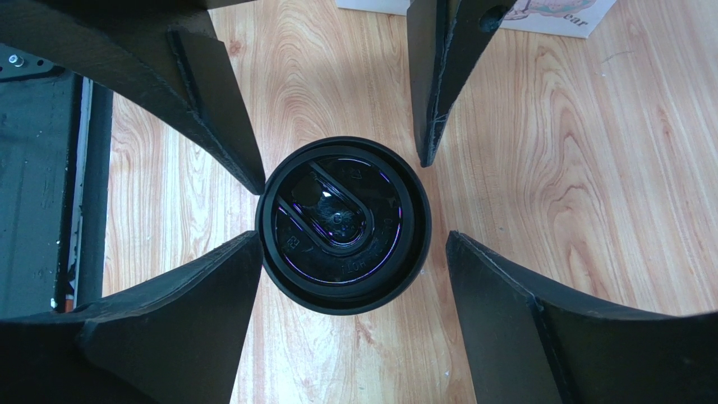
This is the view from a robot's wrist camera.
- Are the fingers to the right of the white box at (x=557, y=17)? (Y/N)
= N
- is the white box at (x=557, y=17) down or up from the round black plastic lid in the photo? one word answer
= up
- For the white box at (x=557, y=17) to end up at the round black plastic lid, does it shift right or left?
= left
